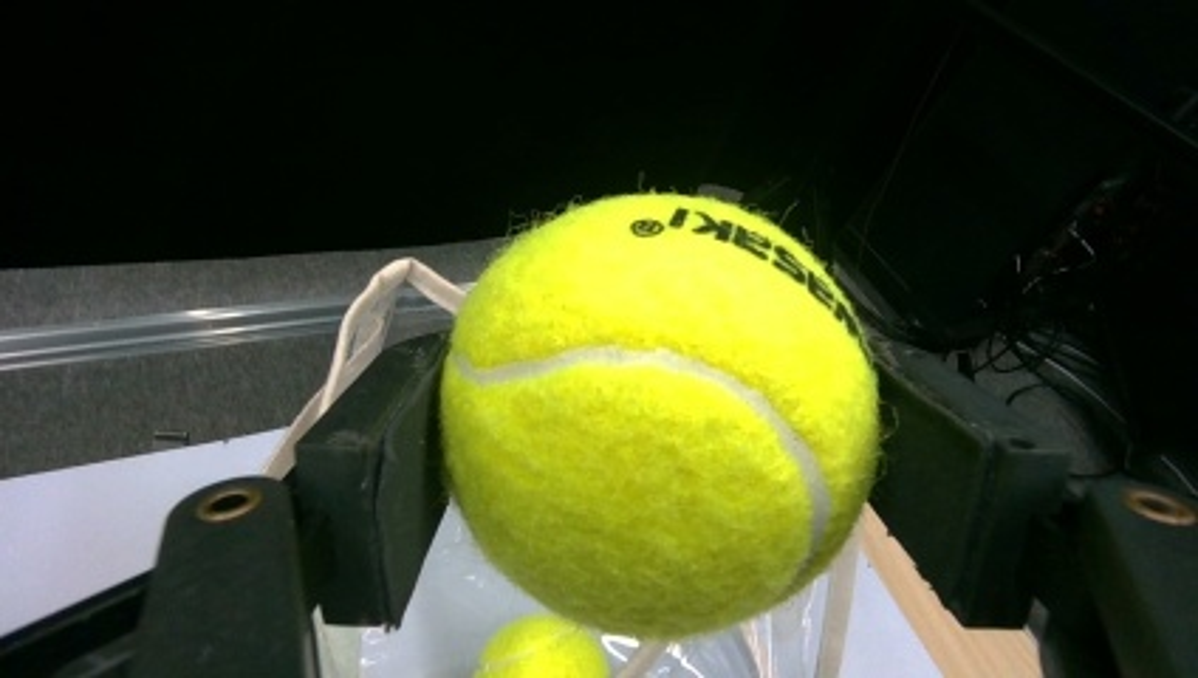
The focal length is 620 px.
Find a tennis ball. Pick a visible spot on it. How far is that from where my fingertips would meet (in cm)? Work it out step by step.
Where the fingertips would meet: pixel (646, 374), depth ≈ 11.2 cm
Tennis ball: pixel (656, 416), depth ≈ 7.0 cm
Forward = object depth - fingertip depth = 7.0 - 11.2 = -4.2 cm
Right of the fingertips ≈ -0.2 cm
Down from the fingertips ≈ 0.2 cm
Straight-line distance = sqrt(forward^2 + right^2 + down^2) = sqrt((-4.2)^2 + (-0.2)^2 + 0.2^2) = 4.2 cm
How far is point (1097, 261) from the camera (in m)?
1.516
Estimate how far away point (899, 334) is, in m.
1.543
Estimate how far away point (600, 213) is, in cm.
8.5
